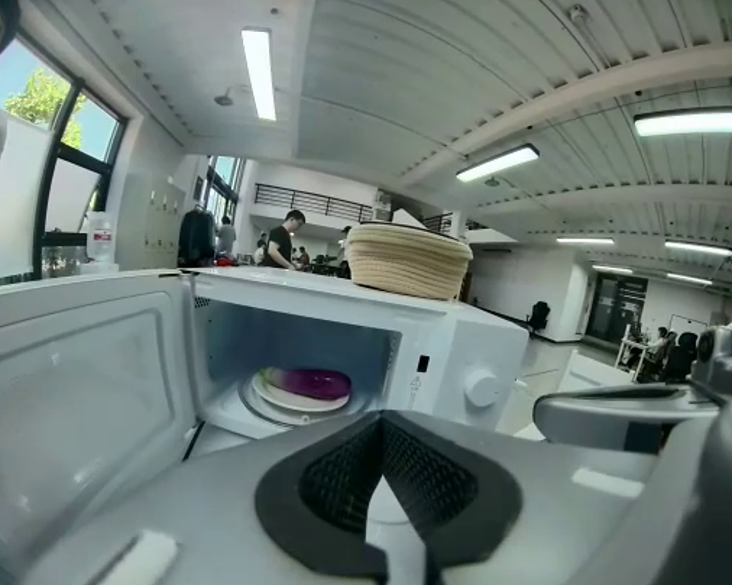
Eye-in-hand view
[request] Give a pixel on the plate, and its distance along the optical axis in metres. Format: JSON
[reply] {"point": [295, 401], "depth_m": 0.33}
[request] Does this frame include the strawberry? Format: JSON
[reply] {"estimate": false}
